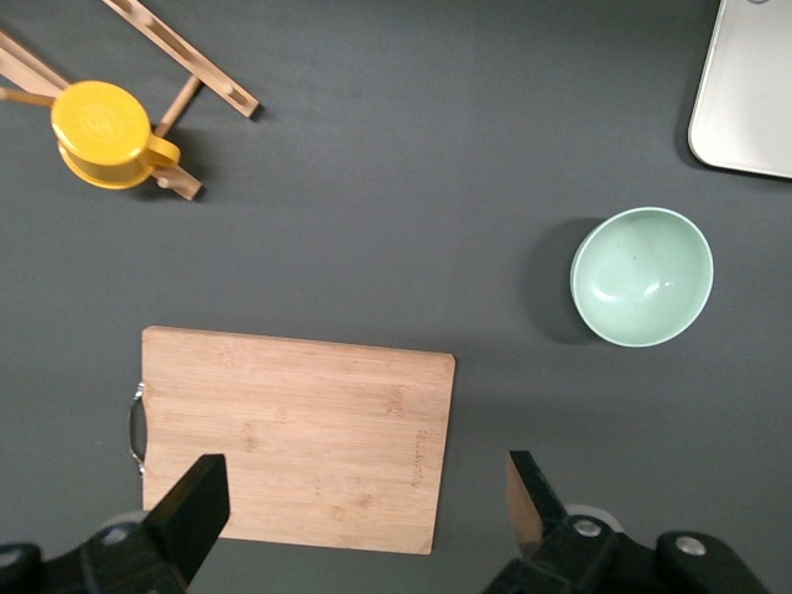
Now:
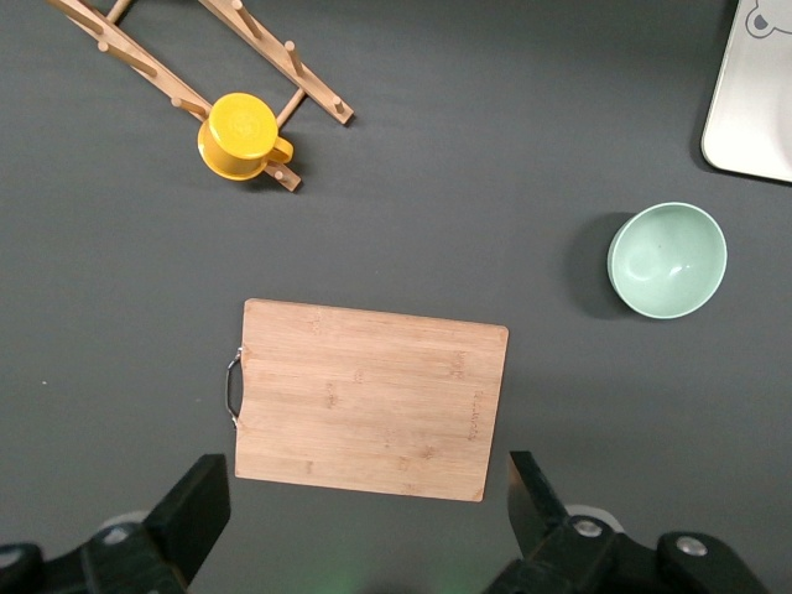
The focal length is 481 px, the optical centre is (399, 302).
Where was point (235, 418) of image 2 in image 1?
[141, 464]
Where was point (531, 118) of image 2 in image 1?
[477, 105]
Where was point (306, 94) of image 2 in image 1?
[201, 81]
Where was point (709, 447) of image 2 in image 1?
[695, 489]
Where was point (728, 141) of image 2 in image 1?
[719, 132]
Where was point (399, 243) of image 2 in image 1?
[322, 258]
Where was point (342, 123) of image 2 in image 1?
[246, 116]
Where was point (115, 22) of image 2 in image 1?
out of view
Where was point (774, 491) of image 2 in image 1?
[770, 538]
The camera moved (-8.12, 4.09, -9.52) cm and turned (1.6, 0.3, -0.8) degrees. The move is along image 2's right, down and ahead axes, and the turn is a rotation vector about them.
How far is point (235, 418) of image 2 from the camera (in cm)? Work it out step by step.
Match in image 1: (141, 464)
Lens distortion: small
Without the rotation = (141, 464) rotated by (-1.6, -0.3, 0.8) degrees = (133, 476)
Shift in x = 133 - 235 = -102 px
Pixels from centre = 133 - 399 = -266 px
Depth = (focal length * move right - pixels from centre * move ahead) / shift = (481 * (-8.12) - (-266) * (-9.52)) / (-102) = (-3905.72 - 2532.32) / (-102) = -6438.04 / (-102) = 63.1 cm
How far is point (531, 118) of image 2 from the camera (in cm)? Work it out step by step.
Match in image 1: (477, 105)
Lens distortion: small
Without the rotation = (477, 105) rotated by (-1.6, -0.3, 0.8) degrees = (476, 122)
Shift in x = 476 - 531 = -55 px
Pixels from centre = 476 - 399 = 77 px
Depth = (focal length * move right - pixels from centre * move ahead) / shift = (481 * (-8.12) - 77 * (-9.52)) / (-55) = (-3905.72 - (-733.04)) / (-55) = -3172.68 / (-55) = 57.7 cm
